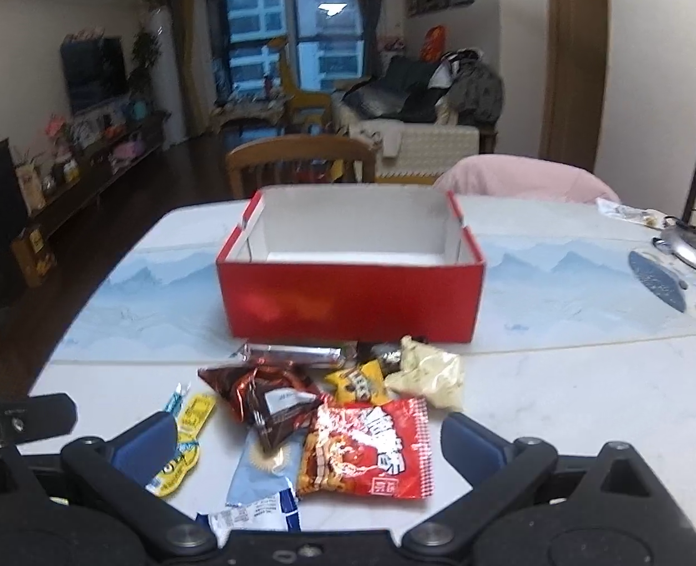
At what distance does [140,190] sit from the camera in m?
3.17

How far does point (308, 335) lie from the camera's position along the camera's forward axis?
46.0 cm

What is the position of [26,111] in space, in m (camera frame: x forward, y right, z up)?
(2.198, -2.340, 1.363)

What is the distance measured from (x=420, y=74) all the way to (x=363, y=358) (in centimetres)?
303.5

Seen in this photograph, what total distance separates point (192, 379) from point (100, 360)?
0.14 meters

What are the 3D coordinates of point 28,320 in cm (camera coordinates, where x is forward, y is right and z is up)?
(168.8, -166.6, -15.9)

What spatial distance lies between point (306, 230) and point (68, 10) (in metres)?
3.85

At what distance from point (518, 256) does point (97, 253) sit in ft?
8.05

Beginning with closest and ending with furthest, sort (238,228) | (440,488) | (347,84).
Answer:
(440,488) < (238,228) < (347,84)

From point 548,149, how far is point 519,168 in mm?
1597

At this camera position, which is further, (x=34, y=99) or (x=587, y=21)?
(x=34, y=99)

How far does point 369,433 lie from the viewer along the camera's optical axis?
32.7 cm

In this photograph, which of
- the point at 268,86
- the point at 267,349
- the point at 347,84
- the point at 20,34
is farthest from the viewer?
the point at 347,84

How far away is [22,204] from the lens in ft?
6.25

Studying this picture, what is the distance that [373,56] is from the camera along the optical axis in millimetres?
4462

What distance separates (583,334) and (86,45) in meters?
4.27

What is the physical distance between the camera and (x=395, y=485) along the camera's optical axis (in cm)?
29.5

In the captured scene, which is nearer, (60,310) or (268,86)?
(60,310)

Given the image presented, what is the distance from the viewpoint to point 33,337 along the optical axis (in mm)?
1573

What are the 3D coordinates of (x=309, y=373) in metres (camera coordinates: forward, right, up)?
(0.420, -0.040, -0.094)

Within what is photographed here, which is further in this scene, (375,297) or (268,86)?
(268,86)

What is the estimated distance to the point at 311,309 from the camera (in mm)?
437

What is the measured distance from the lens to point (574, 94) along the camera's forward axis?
2.06 metres
